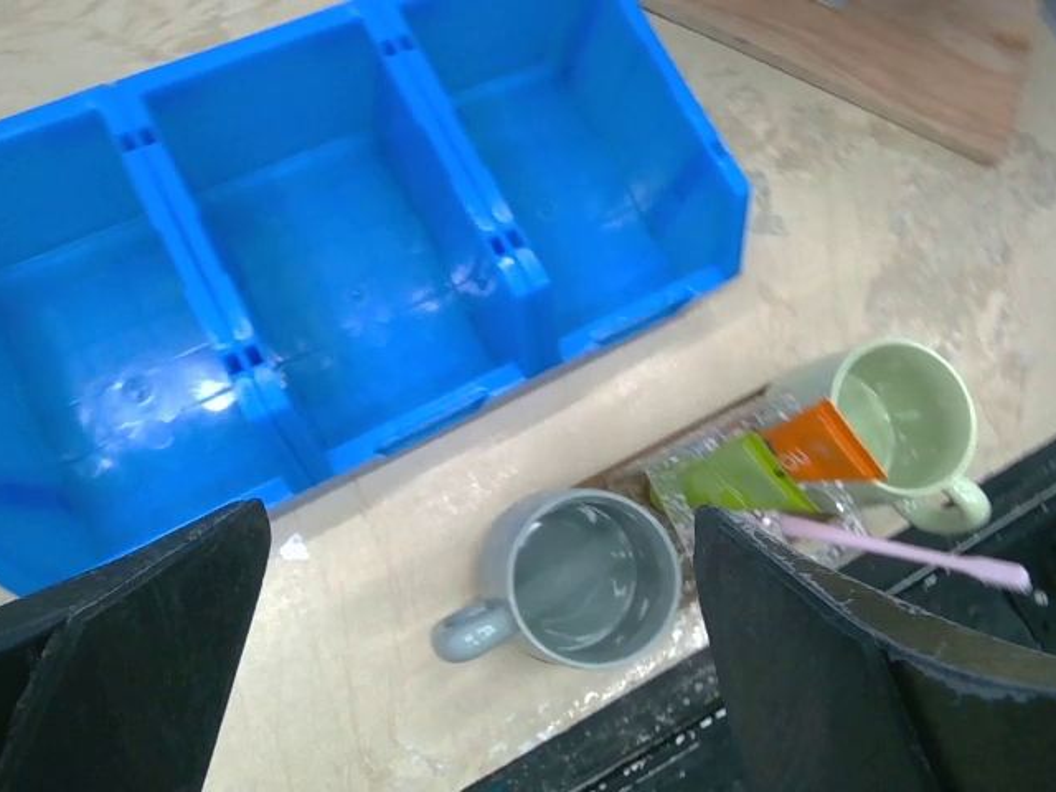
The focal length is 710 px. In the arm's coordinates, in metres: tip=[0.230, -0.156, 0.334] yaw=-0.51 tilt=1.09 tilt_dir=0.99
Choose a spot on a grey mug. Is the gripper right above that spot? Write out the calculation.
Grey mug: at (579, 561)
Going straight down, the gripper lands at: (437, 557)
Gap right in the picture ~ 0.087 m
Gap up in the picture ~ -0.003 m
Picture right, in the arm's axes = (cos(yaw), sin(yaw)) = (cos(-0.51), sin(-0.51)) = (0.873, -0.488)
Picture up, in the arm's axes = (-sin(yaw), cos(yaw)) = (0.488, 0.873)
Move = gap right * picture right + gap up * picture up = 0.087 * (0.873, -0.488) + (-0.003) * (0.488, 0.873) = (0.074, -0.045) m
Goal = tip + move = (0.230, -0.156) + (0.074, -0.045) = (0.304, -0.201) m
Length of the move = sqrt(0.074**2 + (-0.045)**2) = 0.087 m
Lined up (within 0.02 m)? 0.087 >= 0.02, so no
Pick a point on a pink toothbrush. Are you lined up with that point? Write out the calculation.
Pink toothbrush: at (997, 573)
Going straight down, the gripper lands at: (437, 557)
Gap right in the picture ~ 0.256 m
Gap up in the picture ~ -0.011 m
Picture right, in the arm's axes = (cos(yaw), sin(yaw)) = (cos(-0.51), sin(-0.51)) = (0.873, -0.488)
Picture up, in the arm's axes = (-sin(yaw), cos(yaw)) = (0.488, 0.873)
Move = gap right * picture right + gap up * picture up = 0.256 * (0.873, -0.488) + (-0.011) * (0.488, 0.873) = (0.218, -0.135) m
Goal = tip + move = (0.230, -0.156) + (0.218, -0.135) = (0.448, -0.291) m
Length of the move = sqrt(0.218**2 + (-0.135)**2) = 0.256 m
Lined up (within 0.02 m)? 0.256 >= 0.02, so no
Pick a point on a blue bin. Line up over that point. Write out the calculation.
Blue bin: at (220, 273)
Going straight down, the gripper lands at: (437, 557)
Gap right in the picture ~ -0.119 m
Gap up in the picture ~ 0.140 m
Picture right, in the arm's axes = (cos(yaw), sin(yaw)) = (cos(-0.51), sin(-0.51)) = (0.873, -0.488)
Picture up, in the arm's axes = (-sin(yaw), cos(yaw)) = (0.488, 0.873)
Move = gap right * picture right + gap up * picture up = -0.119 * (0.873, -0.488) + 0.140 * (0.488, 0.873) = (-0.036, 0.180) m
Goal = tip + move = (0.230, -0.156) + (-0.036, 0.180) = (0.194, 0.024) m
Length of the move = sqrt((-0.036)**2 + 0.180**2) = 0.184 m
Already lined up (within 0.02 m)? 0.184 >= 0.02, so no
